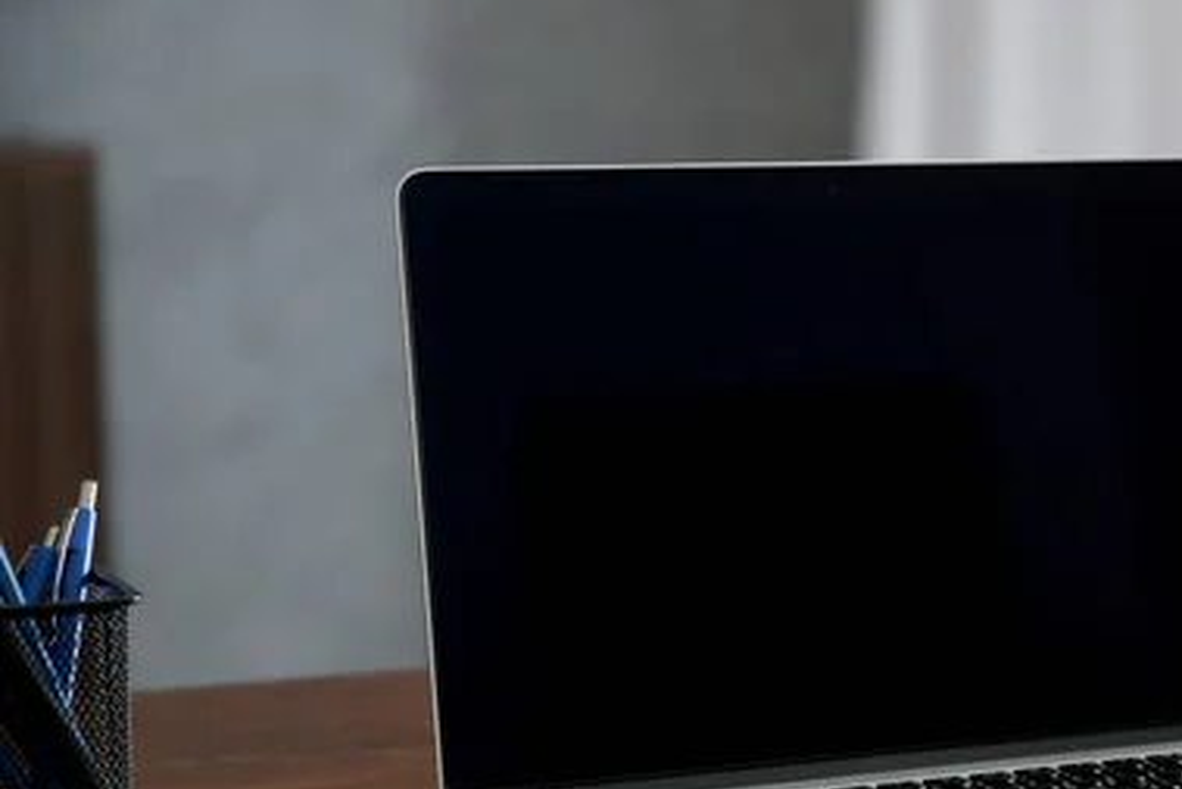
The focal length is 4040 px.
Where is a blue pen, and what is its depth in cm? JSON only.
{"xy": [73, 587], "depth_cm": 143.3}
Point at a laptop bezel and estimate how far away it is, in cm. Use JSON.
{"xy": [803, 768], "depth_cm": 150.3}
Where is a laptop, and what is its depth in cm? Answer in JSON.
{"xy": [877, 581], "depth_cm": 153.4}
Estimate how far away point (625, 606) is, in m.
1.491
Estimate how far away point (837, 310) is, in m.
1.548
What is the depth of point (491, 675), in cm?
146.9
